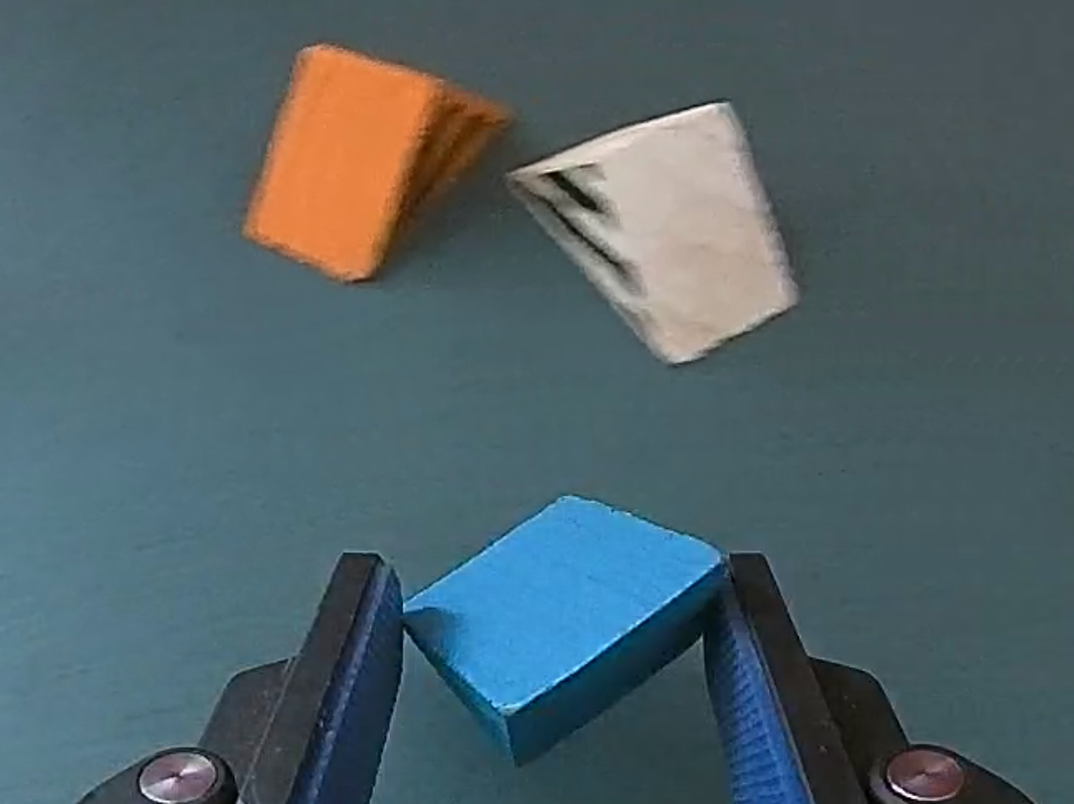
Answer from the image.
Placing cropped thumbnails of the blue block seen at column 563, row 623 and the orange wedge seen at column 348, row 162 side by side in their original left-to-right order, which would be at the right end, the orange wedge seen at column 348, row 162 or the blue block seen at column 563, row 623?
The blue block.
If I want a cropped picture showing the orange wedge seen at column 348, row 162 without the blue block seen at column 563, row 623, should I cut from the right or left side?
Right.
